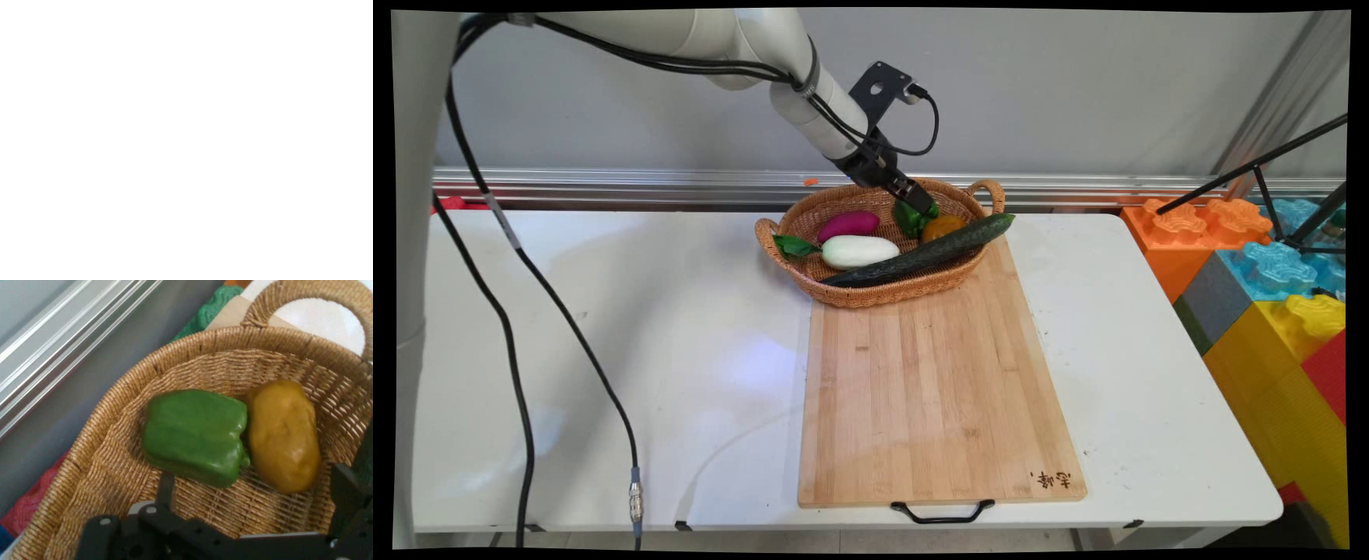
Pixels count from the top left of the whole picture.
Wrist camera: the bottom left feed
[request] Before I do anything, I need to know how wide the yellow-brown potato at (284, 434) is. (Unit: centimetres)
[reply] Around 5.2 cm across.
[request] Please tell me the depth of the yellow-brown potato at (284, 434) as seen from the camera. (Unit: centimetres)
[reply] About 26.6 cm from the camera.
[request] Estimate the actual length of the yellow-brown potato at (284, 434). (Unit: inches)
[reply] I'd guess 3.6 in.
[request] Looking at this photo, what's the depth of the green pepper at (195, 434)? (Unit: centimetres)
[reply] Around 25.4 cm.
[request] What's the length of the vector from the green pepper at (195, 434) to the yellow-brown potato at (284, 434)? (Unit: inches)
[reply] ~2.7 in
